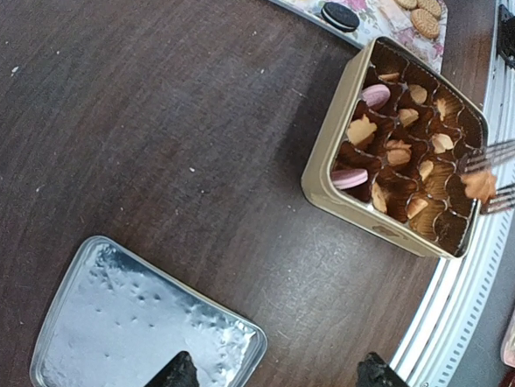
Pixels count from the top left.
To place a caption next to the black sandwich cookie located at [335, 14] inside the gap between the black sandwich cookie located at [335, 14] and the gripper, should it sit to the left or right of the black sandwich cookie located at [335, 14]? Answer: Left.
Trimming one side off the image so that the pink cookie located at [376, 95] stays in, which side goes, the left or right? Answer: Left.
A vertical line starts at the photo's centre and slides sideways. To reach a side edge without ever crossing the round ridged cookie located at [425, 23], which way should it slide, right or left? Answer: Left.
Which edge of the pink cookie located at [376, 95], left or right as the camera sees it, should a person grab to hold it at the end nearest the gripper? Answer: Left.
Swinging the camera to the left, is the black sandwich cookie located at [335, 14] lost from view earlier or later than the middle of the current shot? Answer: Earlier.
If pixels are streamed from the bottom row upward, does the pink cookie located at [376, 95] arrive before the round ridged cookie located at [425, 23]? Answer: Yes.
